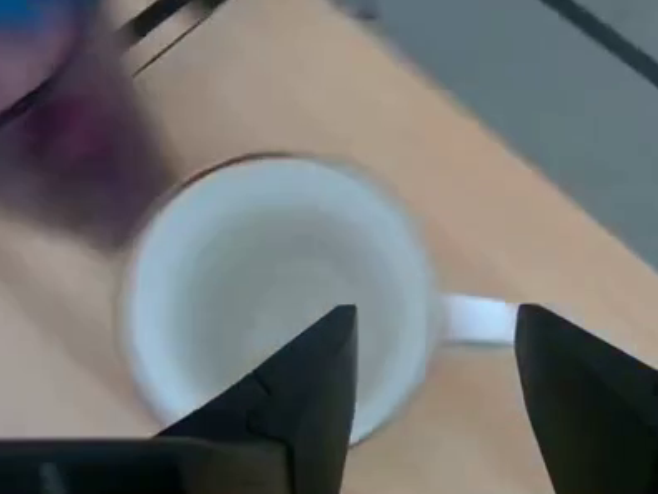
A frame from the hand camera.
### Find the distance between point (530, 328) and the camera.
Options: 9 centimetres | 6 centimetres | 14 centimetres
9 centimetres

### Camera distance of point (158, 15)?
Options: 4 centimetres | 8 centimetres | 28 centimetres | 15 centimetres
28 centimetres

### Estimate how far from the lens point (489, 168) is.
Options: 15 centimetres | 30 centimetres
30 centimetres

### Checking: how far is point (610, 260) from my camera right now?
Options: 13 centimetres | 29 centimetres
29 centimetres

